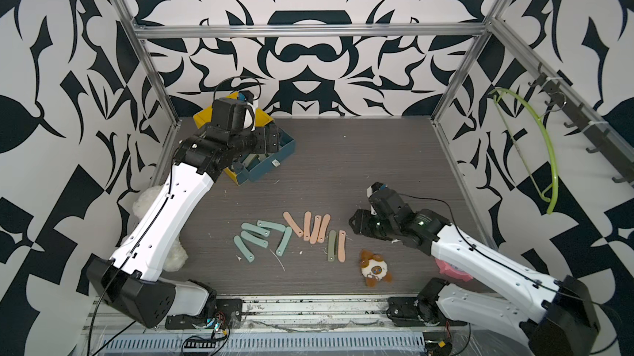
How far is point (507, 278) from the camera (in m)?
0.46
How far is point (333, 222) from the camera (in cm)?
92.2
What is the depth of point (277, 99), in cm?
119.4
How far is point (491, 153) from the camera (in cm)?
93.7
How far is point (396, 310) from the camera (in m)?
0.76
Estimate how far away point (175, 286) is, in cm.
48.8
